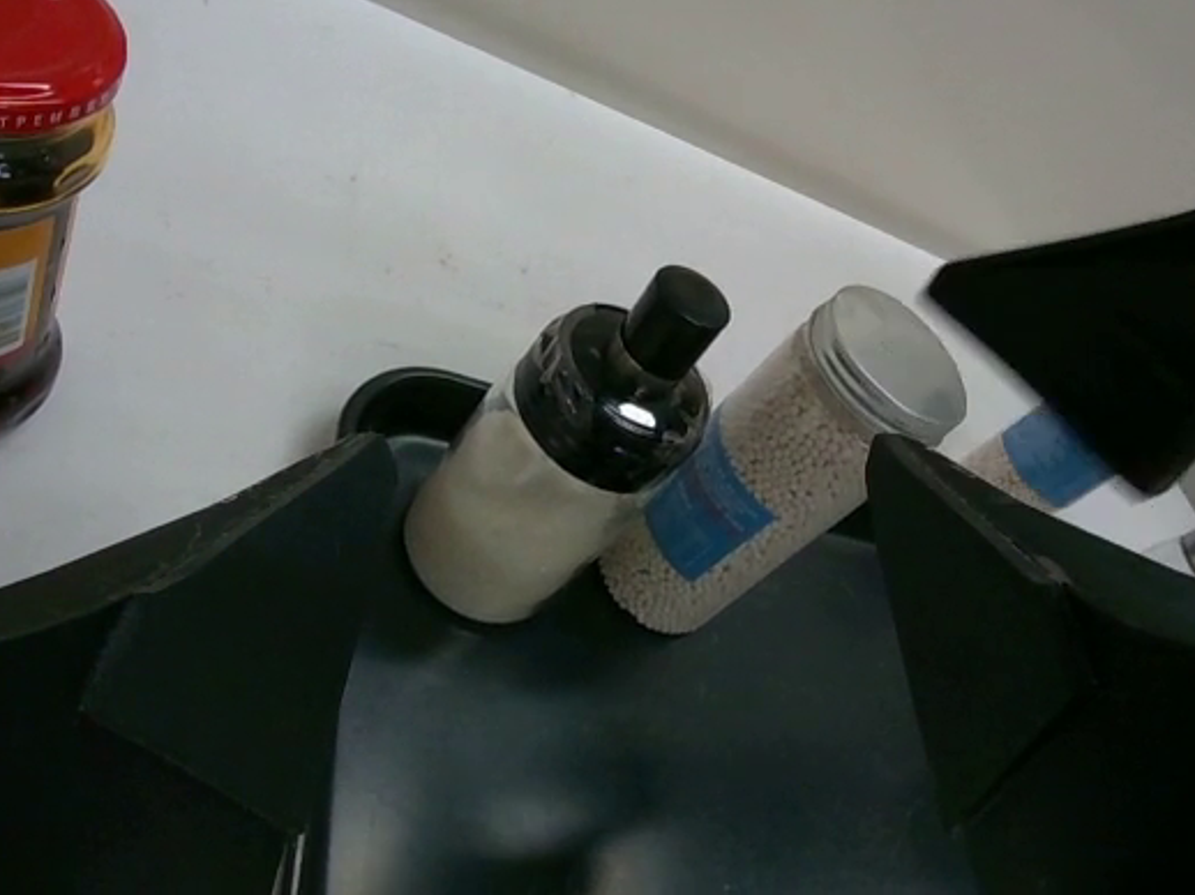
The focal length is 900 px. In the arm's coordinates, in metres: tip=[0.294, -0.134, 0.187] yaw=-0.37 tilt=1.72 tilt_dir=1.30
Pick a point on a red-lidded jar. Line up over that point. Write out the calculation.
Red-lidded jar: pixel (28, 40)
Where the gripper would land: (290, 823)
Offset right in the image: about -0.128 m
Offset up in the image: about 0.082 m
Image right, in the arm's axes = (cos(yaw), sin(yaw)) = (cos(-0.37), sin(-0.37)) = (0.932, -0.362)
Image up, in the arm's axes = (-sin(yaw), cos(yaw)) = (0.362, 0.932)
Move = offset right * image right + offset up * image up = -0.128 * (0.932, -0.362) + 0.082 * (0.362, 0.932) = (-0.090, 0.123) m
Target = tip + move = (0.294, -0.134) + (-0.090, 0.123) = (0.204, -0.011) m
Length of the move = sqrt((-0.090)^2 + 0.123^2) = 0.152 m
Lined up already (within 0.02 m)? 0.152 >= 0.02, so no
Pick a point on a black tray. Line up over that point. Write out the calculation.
Black tray: pixel (570, 750)
Where the gripper would land: (290, 823)
Offset right in the image: about 0.083 m
Offset up in the image: about 0.042 m
Image right, in the arm's axes = (cos(yaw), sin(yaw)) = (cos(-0.37), sin(-0.37)) = (0.932, -0.362)
Image up, in the arm's axes = (-sin(yaw), cos(yaw)) = (0.362, 0.932)
Move = offset right * image right + offset up * image up = 0.083 * (0.932, -0.362) + 0.042 * (0.362, 0.932) = (0.093, 0.009) m
Target = tip + move = (0.294, -0.134) + (0.093, 0.009) = (0.387, -0.125) m
Length of the move = sqrt(0.093^2 + 0.009^2) = 0.093 m
Lined up already (within 0.02 m)? 0.093 >= 0.02, so no
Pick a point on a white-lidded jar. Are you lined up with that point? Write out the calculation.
White-lidded jar: pixel (776, 474)
Where the gripper would land: (290, 823)
Offset right in the image: about 0.096 m
Offset up in the image: about 0.095 m
Image right, in the arm's axes = (cos(yaw), sin(yaw)) = (cos(-0.37), sin(-0.37)) = (0.932, -0.362)
Image up, in the arm's axes = (-sin(yaw), cos(yaw)) = (0.362, 0.932)
Move = offset right * image right + offset up * image up = 0.096 * (0.932, -0.362) + 0.095 * (0.362, 0.932) = (0.124, 0.054) m
Target = tip + move = (0.294, -0.134) + (0.124, 0.054) = (0.418, -0.080) m
Length of the move = sqrt(0.124^2 + 0.054^2) = 0.135 m
Lined up (within 0.02 m)? 0.135 >= 0.02, so no
